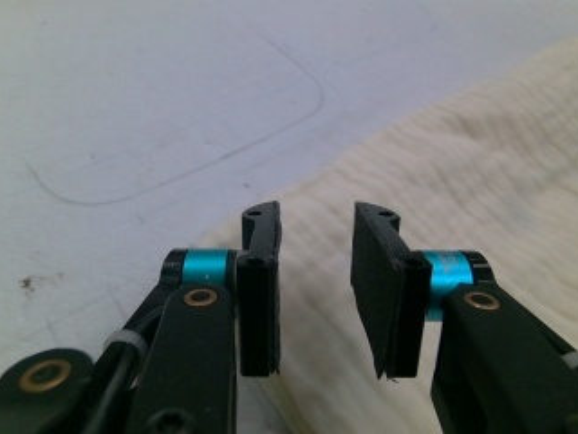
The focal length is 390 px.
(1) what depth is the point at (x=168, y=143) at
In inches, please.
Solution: About 6.8 in.
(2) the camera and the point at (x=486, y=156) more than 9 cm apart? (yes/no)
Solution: Yes.
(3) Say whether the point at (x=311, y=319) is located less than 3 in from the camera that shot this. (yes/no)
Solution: No.
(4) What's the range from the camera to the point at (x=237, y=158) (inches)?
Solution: About 6.8 in.
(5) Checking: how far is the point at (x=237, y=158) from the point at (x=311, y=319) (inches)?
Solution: About 3.4 in.
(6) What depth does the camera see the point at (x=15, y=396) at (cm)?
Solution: About 5.0 cm.
